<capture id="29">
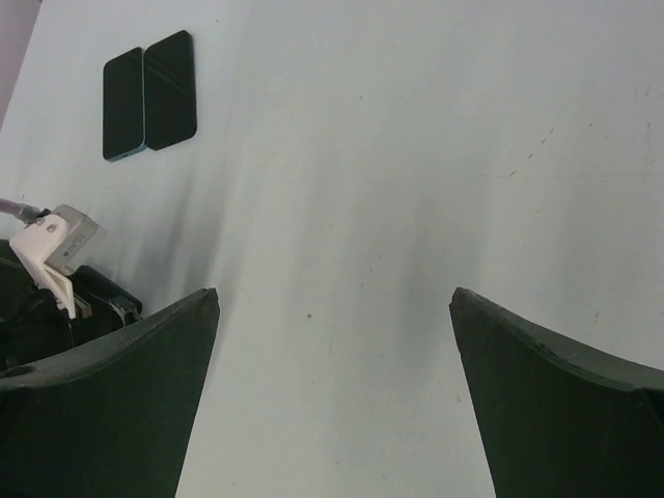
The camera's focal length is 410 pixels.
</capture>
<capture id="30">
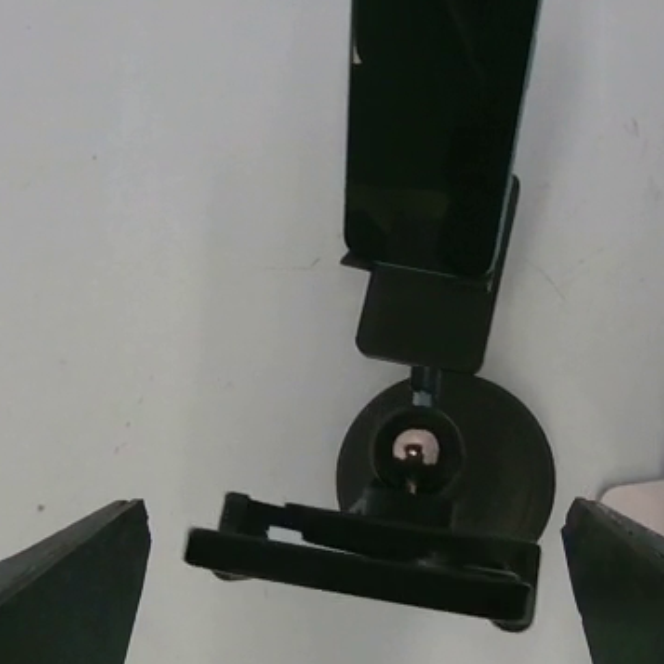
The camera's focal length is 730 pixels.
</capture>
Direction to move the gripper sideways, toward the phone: right.
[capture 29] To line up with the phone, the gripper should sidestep left.
